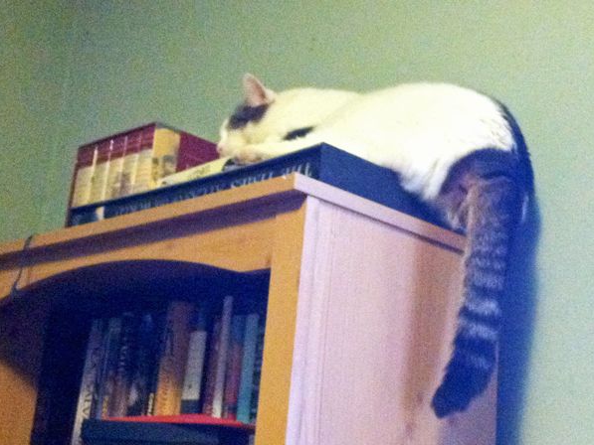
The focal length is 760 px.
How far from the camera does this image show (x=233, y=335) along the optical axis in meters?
1.03

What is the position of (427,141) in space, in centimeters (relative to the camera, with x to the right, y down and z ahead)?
(16, -10, 94)

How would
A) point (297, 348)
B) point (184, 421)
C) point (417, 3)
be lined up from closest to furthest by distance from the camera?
point (297, 348) → point (184, 421) → point (417, 3)

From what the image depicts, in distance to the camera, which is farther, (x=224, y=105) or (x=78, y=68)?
(x=78, y=68)

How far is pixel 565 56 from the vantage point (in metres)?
1.05

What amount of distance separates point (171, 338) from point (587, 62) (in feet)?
2.31

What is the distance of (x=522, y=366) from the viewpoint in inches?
39.3

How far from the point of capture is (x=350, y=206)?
804 mm

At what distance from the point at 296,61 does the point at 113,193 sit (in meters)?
0.42

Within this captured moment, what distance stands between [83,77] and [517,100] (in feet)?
3.87

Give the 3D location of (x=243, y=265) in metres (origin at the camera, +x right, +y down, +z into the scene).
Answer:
(-0.06, 0.05, 0.82)

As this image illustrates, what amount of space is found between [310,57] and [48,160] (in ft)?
2.57

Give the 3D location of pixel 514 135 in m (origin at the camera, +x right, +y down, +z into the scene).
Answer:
(0.28, -0.11, 0.99)

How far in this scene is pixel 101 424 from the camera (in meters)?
1.00

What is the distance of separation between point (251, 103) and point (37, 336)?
1.84ft

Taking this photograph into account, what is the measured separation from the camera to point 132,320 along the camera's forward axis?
4.01ft

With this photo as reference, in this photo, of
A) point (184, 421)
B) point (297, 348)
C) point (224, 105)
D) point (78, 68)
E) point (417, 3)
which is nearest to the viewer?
point (297, 348)

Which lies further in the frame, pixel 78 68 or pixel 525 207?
pixel 78 68

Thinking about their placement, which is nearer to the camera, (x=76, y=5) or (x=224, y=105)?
(x=224, y=105)

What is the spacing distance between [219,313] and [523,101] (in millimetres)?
532

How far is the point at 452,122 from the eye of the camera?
96 cm

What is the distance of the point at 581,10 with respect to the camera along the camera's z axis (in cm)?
105

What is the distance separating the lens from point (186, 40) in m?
1.66
